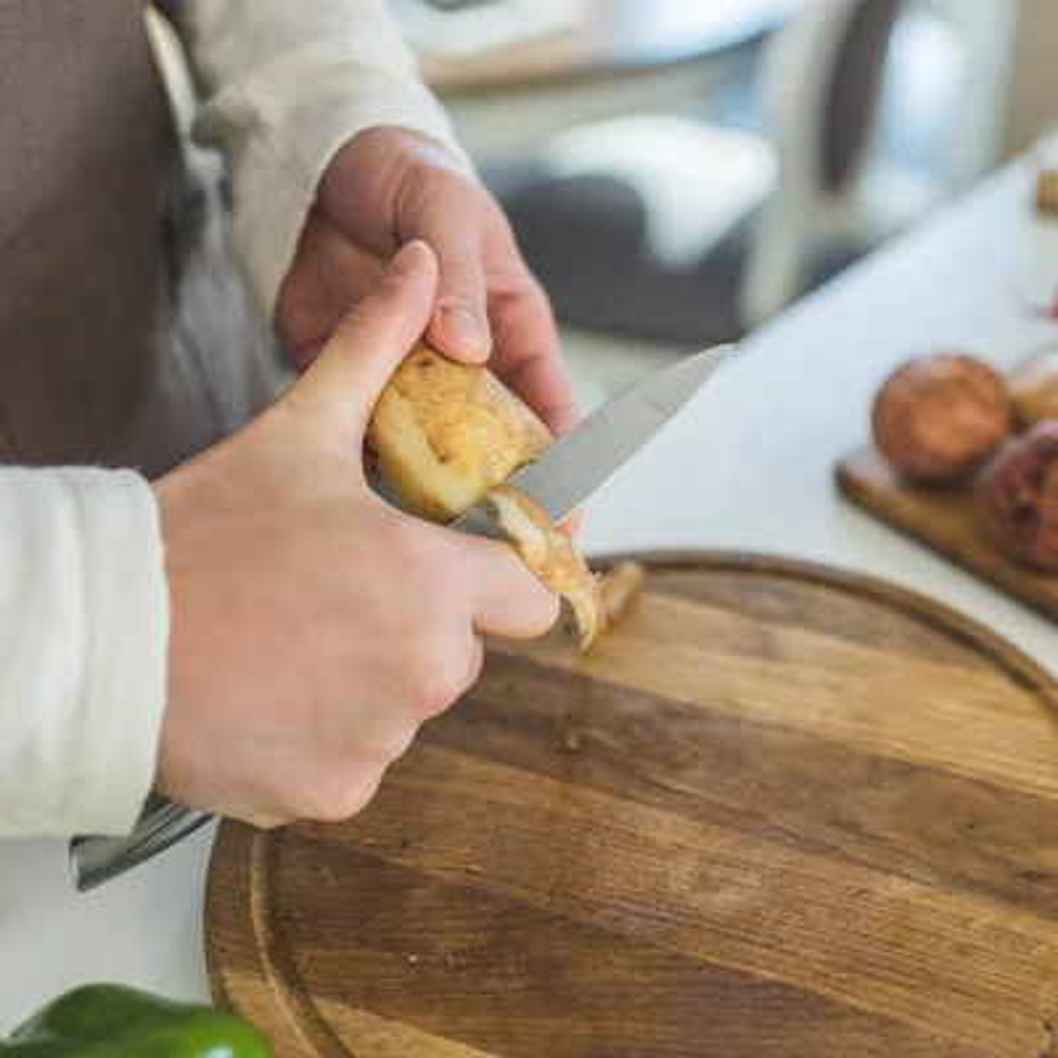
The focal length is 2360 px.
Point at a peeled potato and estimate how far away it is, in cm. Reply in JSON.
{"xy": [472, 464], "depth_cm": 65.6}
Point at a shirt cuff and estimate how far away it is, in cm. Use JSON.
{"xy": [120, 654], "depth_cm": 57.0}
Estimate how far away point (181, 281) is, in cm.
80.0
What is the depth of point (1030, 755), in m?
0.72
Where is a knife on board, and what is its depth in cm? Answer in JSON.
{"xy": [535, 482], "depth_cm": 67.1}
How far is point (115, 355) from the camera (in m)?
0.75
